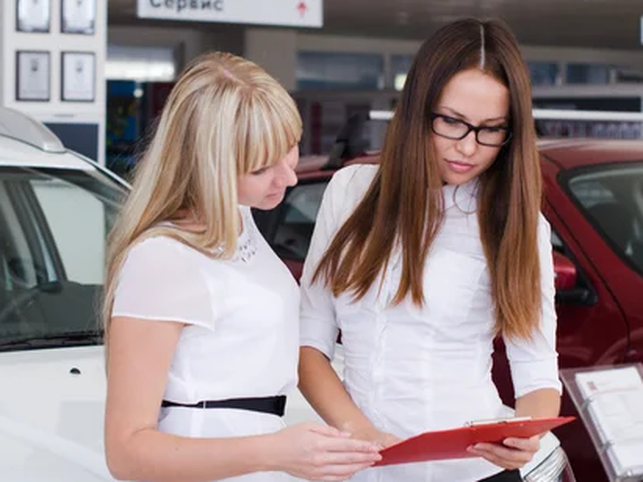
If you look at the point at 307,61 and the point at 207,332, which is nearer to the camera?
the point at 207,332

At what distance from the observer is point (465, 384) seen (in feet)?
7.62

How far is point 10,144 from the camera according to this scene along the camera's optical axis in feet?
13.5

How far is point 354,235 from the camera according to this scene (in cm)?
239

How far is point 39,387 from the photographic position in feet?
9.87

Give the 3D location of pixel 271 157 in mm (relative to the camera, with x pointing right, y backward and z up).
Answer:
(-72, -2033, 121)

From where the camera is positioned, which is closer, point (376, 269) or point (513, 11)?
point (376, 269)

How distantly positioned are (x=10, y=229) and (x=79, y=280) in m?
0.29

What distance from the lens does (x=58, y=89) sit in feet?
32.4

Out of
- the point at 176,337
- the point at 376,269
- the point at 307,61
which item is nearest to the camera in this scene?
the point at 176,337

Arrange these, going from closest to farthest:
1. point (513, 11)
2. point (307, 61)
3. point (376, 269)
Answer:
point (376, 269) → point (513, 11) → point (307, 61)

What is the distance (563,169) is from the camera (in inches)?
190

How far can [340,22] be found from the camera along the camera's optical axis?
19.0m

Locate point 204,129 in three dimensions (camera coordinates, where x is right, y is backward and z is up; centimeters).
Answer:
(-17, -201, 16)

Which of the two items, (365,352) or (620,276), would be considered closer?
(365,352)

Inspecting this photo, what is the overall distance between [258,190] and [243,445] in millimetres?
380

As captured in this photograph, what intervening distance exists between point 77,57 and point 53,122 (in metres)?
0.50

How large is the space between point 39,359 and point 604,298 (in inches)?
77.4

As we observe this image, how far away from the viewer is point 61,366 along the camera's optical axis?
3189mm

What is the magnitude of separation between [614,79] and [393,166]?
2067cm

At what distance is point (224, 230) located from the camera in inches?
79.1

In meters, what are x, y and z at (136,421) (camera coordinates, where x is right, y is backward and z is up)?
(-0.25, -1.92, -0.25)

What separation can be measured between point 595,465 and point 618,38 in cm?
1777
